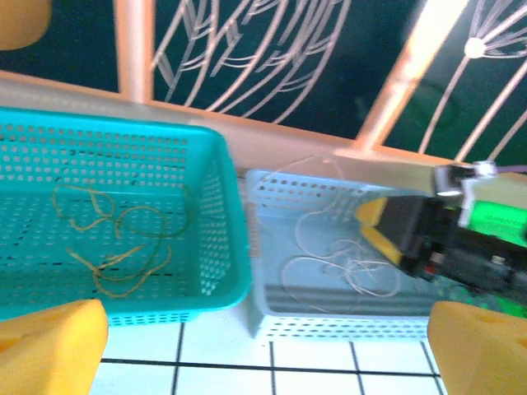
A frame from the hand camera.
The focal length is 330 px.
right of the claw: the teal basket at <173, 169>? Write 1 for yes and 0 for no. 0
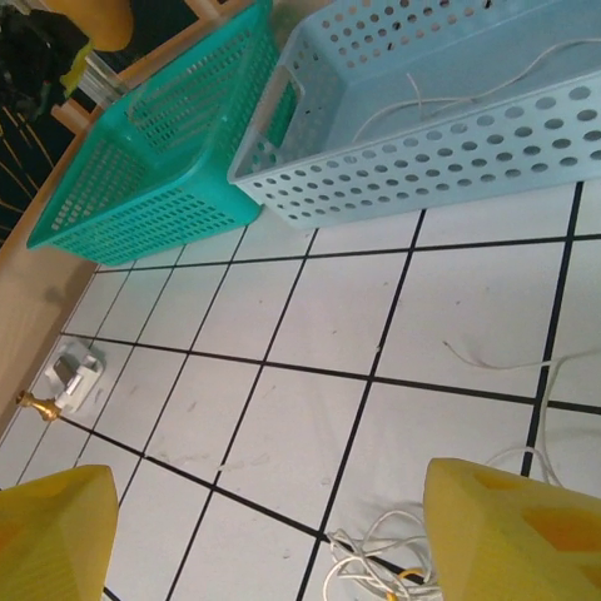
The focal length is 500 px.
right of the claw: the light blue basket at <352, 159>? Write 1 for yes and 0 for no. 1
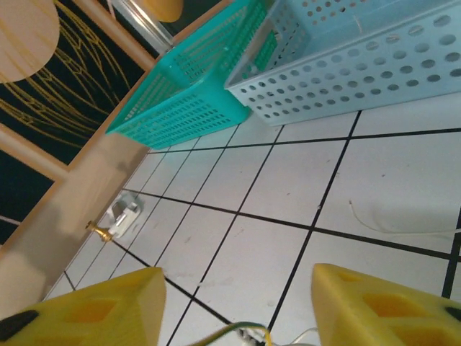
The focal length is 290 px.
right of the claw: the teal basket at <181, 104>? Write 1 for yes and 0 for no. 0
